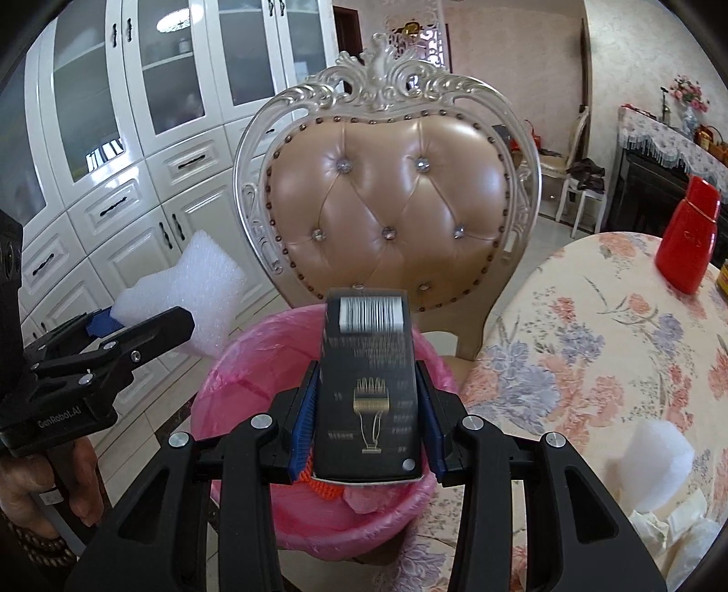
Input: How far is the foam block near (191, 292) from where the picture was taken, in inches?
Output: Around 5.1 inches
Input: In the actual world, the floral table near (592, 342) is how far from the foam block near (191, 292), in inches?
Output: Around 15.8 inches
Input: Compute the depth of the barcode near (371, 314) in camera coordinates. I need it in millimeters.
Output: Around 121 millimeters
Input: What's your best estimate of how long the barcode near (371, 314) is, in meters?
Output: Around 0.027 meters
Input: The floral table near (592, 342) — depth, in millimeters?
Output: Around 264 millimeters
